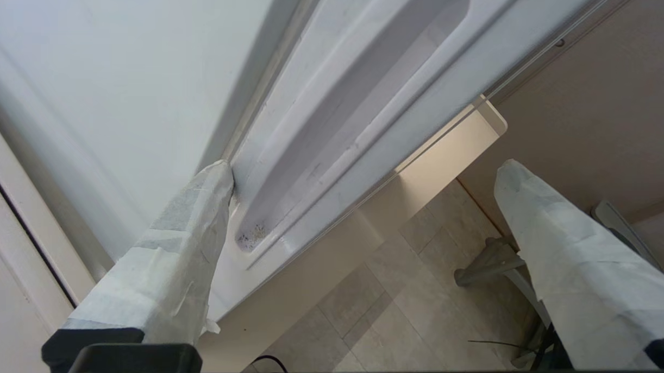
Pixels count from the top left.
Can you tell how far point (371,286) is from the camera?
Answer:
About 1.4 m
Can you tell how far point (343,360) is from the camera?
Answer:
About 1.2 m
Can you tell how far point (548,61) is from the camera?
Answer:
About 1.4 m
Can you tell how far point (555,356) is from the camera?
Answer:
About 0.5 m
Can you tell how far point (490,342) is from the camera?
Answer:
About 1.6 m
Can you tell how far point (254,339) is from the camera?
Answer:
About 0.3 m
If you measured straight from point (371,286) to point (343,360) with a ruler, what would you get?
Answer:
About 0.3 m
